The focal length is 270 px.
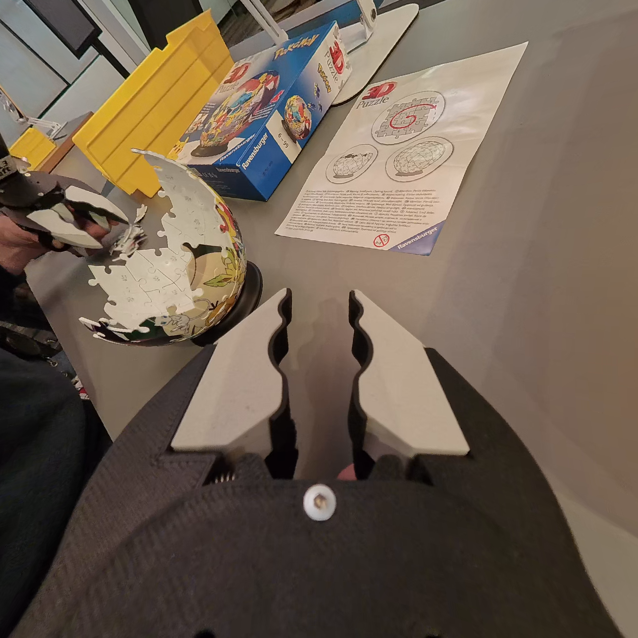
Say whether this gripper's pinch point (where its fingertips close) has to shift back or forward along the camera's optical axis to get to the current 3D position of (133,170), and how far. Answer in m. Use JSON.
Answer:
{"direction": "forward", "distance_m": 0.278}

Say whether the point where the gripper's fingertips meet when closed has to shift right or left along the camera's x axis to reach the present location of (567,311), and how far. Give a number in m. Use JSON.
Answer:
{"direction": "right", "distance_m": 0.118}

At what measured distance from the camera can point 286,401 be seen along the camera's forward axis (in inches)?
2.95

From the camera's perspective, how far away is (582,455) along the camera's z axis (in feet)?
0.35

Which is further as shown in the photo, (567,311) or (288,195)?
(288,195)

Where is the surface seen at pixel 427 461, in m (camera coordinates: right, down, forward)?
(0.025, 0.032, 0.061)

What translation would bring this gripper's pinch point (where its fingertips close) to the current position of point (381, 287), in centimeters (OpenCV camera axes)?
(4.2, -0.6, 2.9)

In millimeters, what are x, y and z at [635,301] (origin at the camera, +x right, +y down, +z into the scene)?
(140, -8, 119)

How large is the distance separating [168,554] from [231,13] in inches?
255.35

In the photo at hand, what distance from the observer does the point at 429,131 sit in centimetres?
22.6

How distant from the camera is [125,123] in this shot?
0.40m

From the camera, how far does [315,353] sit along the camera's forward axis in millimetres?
183

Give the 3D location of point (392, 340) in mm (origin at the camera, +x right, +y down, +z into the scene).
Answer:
(27, 8, 97)

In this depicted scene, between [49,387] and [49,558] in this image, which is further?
[49,387]

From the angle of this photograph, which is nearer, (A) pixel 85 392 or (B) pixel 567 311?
(B) pixel 567 311

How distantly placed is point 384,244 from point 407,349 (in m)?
0.12

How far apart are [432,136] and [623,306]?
0.599ft

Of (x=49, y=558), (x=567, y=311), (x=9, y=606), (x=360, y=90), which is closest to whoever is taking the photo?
(x=567, y=311)

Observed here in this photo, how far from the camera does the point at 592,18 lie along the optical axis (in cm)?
19.7

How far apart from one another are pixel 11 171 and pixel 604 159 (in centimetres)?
62.7

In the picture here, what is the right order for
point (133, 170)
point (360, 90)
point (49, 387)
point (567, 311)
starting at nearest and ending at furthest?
point (567, 311) → point (49, 387) → point (360, 90) → point (133, 170)

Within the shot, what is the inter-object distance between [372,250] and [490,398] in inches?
4.77

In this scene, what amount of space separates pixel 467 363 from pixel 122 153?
21.36 inches

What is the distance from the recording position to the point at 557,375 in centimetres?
12.0

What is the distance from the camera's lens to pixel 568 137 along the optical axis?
0.545 feet

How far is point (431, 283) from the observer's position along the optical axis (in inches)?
6.54

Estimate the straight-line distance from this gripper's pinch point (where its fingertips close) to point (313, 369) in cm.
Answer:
5.5
